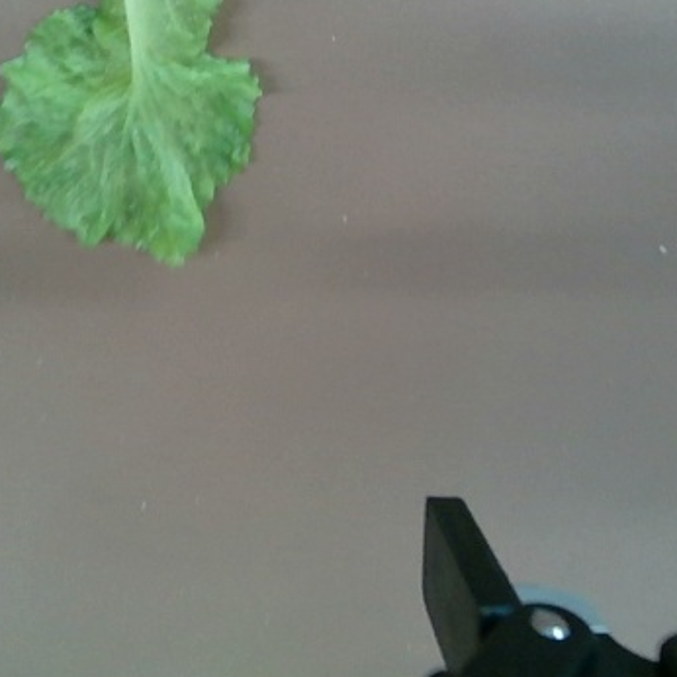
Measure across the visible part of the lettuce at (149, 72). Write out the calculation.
Physical size ≈ 10.3 cm
Edges: (40, 24), (253, 119)
Size in pixels = sqrt((253 - 40)^2 + (119 - 24)^2) = 233 px
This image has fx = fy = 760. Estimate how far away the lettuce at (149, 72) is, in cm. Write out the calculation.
Depth = focal length * physical size / size in pixels = 760 * 10.3 / 233 = 33.6 cm
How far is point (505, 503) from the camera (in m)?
0.445
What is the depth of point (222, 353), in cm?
40.2
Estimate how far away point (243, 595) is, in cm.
47.2
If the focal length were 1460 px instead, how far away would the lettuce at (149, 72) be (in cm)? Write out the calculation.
Depth = focal length * physical size / size in pixels = 1460 * 10.3 / 233 = 64.5 cm
